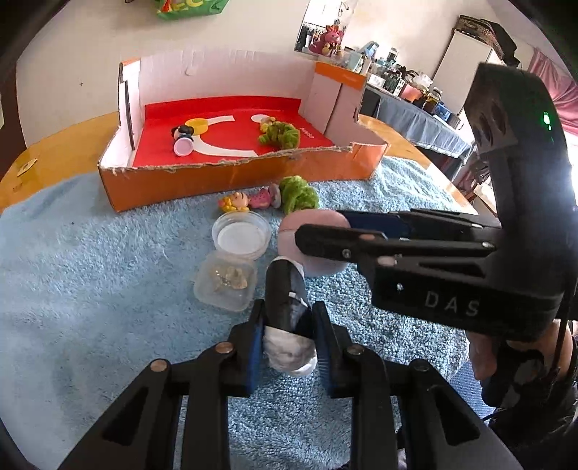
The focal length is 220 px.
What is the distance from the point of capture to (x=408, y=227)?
5.32 inches

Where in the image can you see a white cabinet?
[459, 76]

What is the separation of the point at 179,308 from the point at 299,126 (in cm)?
29.8

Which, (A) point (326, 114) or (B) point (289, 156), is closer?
(B) point (289, 156)

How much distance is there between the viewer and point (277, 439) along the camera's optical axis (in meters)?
0.087

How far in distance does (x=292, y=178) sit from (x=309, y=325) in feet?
0.368

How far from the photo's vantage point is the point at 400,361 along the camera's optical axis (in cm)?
12.7

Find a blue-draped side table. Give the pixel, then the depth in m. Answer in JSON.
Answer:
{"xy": [415, 123], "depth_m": 0.826}

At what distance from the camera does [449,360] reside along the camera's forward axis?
13.3 centimetres

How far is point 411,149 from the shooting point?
0.426 meters

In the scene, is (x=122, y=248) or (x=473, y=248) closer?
(x=473, y=248)

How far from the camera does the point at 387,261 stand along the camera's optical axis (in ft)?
0.227

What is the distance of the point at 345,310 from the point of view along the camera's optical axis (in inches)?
5.66

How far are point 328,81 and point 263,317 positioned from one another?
0.335 meters

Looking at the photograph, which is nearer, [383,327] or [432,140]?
[383,327]

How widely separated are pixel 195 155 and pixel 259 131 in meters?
0.105

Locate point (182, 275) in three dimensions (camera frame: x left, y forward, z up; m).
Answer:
(0.069, 0.131, -0.016)

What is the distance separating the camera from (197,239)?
149 millimetres

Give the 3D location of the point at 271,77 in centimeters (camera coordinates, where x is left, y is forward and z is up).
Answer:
(2.9, 27.0, 27.2)
